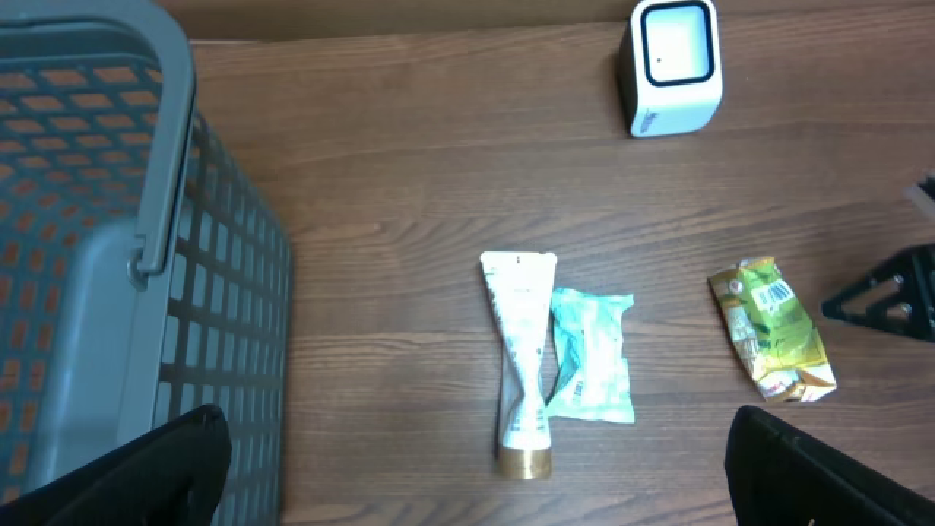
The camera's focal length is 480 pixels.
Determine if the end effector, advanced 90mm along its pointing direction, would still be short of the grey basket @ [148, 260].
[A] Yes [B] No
A

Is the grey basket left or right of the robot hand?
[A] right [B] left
B

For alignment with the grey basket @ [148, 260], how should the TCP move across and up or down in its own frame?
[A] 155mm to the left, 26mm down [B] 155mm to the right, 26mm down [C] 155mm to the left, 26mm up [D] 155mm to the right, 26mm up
A

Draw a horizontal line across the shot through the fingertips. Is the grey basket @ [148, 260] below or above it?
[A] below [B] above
B

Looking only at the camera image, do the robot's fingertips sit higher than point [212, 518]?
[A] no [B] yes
B

